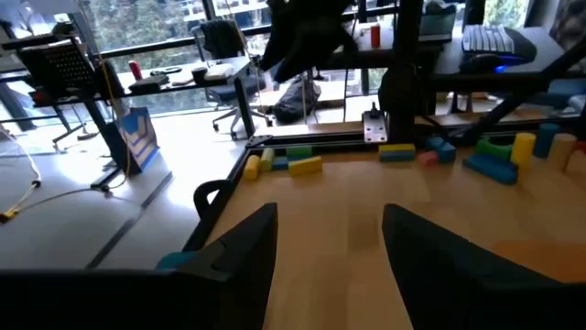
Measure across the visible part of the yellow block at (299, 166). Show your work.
Actual size ≈ 7.3 cm
Edges: (288, 169), (321, 163)
Apparent size = √((321 − 288)² + (169 − 163)²) = 34 px
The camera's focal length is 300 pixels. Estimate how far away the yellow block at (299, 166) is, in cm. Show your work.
Depth = focal length × actual size ÷ apparent size = 300 × 7.3 ÷ 34 = 64.4 cm
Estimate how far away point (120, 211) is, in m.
2.232
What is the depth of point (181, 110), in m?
3.562
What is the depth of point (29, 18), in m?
3.006
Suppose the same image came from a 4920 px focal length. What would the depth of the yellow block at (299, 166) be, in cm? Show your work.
Depth = focal length × actual size ÷ apparent size = 4920 × 7.3 ÷ 34 = 1056.4 cm
